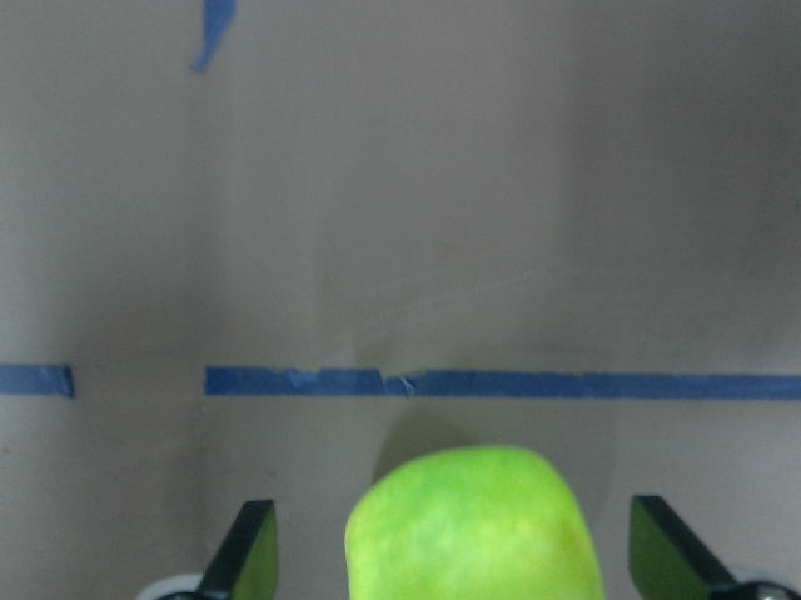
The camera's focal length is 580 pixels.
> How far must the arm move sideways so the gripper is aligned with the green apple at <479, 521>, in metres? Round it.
0.01 metres right
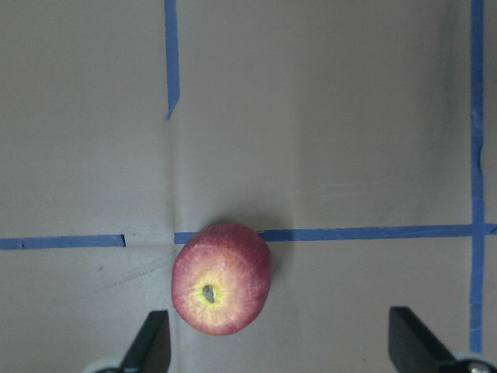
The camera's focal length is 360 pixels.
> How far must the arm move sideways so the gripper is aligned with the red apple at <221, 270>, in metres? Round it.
0.03 metres left
